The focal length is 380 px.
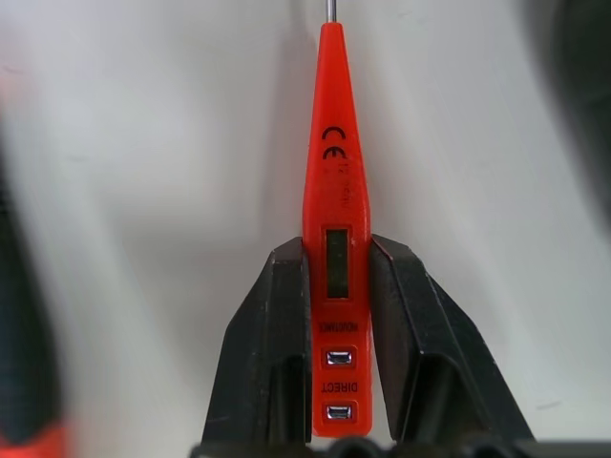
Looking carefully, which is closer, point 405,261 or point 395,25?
point 405,261

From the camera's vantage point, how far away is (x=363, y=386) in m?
0.093

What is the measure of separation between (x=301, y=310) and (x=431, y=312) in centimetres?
2.3

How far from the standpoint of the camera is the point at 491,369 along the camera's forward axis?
2.37 inches

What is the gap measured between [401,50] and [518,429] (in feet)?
0.292

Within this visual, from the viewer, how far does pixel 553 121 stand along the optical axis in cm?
9.8

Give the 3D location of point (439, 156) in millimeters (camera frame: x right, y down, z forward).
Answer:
(36, -20, 101)

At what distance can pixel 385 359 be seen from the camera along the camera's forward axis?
77 millimetres

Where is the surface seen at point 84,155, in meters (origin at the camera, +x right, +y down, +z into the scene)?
(-0.060, -0.020, 0.101)

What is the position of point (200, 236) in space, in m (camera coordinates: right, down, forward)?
(-0.028, 0.002, 0.102)

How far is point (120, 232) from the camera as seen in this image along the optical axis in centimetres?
10.3

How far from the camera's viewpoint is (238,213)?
10.1cm

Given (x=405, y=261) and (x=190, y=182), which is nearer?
(x=405, y=261)

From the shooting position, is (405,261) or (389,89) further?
(389,89)

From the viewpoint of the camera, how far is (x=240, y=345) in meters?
0.065

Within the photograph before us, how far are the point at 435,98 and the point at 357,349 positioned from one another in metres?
0.068

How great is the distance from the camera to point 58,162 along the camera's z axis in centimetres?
10.2

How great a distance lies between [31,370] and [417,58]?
132mm

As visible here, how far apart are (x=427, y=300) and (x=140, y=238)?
0.249 feet

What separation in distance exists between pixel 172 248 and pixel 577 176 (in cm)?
11.0

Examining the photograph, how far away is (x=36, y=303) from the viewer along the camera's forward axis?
0.334ft
